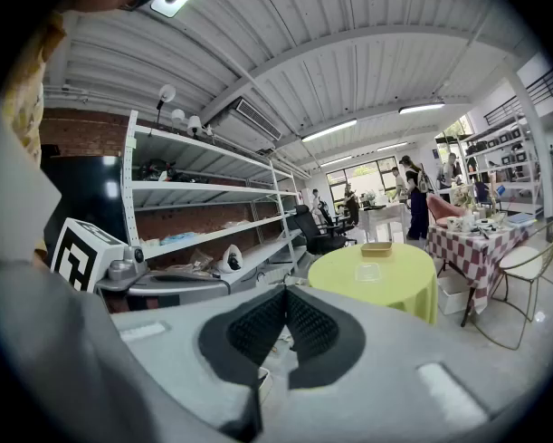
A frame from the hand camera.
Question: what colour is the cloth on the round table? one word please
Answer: yellow

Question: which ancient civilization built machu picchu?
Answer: the inca

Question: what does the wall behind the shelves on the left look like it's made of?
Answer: red brick

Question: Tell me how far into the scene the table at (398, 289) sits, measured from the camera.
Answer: Looks like 0.35 m.

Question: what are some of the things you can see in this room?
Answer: tables, chairs, metal shelves, people, ceiling lights

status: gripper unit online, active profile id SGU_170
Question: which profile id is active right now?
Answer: the active profile id is SGU_170.

